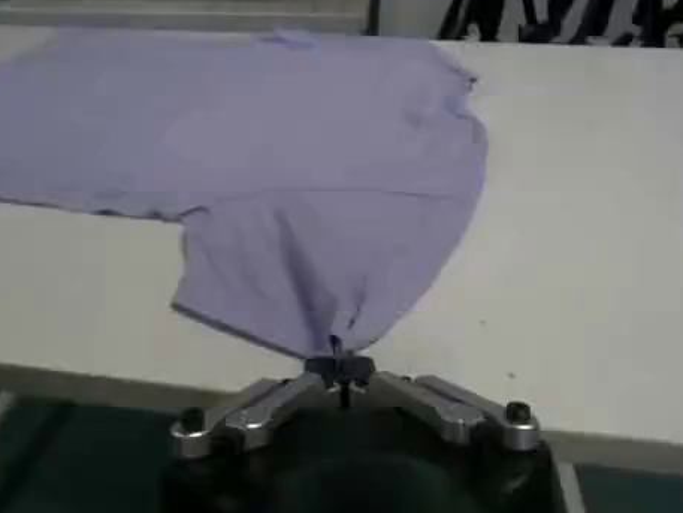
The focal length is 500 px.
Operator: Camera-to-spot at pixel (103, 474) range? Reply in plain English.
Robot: The camera sees the spot at pixel (103, 474) at a depth of 93.1 centimeters.
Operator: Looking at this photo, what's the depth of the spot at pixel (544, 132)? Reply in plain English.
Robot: The picture puts the spot at pixel (544, 132) at a depth of 45.1 centimeters.
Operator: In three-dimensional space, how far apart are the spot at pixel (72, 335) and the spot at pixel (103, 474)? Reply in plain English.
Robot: The real-world distance between the spot at pixel (72, 335) and the spot at pixel (103, 474) is approximately 83.9 centimeters.
